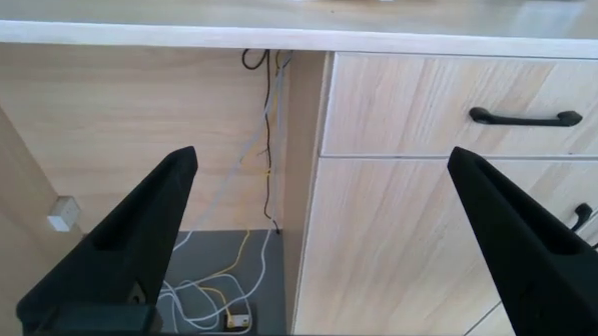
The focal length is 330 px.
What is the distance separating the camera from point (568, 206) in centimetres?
49.7

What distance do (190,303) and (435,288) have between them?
0.786m

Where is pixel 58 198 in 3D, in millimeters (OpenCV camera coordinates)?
(-777, 99, 1101)

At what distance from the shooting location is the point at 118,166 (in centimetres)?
105.1

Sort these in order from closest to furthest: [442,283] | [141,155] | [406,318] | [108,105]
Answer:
[442,283], [406,318], [108,105], [141,155]

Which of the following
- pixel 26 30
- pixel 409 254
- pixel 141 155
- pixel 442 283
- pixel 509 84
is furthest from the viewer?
pixel 141 155

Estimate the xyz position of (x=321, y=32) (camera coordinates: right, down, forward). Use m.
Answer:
(0.020, -0.117, 0.293)

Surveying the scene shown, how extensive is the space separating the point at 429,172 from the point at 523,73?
0.146 m

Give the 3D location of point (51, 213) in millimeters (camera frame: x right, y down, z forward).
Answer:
(-774, 143, 1067)

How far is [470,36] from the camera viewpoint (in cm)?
30.3

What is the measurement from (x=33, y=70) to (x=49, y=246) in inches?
22.07

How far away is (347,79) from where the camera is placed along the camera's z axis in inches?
12.70

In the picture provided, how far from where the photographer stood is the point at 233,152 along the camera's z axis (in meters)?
1.041

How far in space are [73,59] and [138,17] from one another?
0.661 metres

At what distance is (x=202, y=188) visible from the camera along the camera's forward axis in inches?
44.88

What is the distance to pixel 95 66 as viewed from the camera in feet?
2.712

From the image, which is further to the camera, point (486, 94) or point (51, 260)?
point (51, 260)

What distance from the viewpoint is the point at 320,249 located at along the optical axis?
0.531m

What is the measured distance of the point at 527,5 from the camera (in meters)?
0.378

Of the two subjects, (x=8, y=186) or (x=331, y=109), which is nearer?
(x=331, y=109)

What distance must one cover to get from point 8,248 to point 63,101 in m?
0.427

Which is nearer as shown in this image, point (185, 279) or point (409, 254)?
point (409, 254)

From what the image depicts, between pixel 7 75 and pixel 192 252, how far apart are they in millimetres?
730
